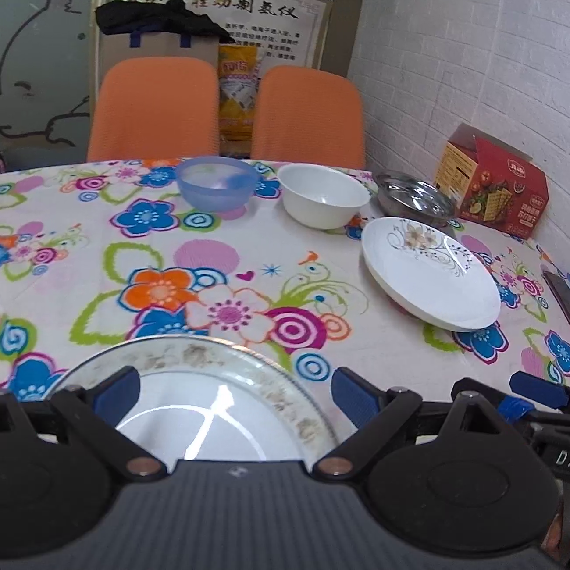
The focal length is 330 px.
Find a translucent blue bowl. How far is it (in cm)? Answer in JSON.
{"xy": [232, 176], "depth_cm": 39.9}
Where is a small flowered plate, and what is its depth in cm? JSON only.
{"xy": [422, 268], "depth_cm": 34.3}
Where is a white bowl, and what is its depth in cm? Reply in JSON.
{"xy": [308, 202], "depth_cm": 33.1}
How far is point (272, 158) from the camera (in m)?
0.882
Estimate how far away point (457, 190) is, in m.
0.469
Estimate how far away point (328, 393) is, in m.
0.217
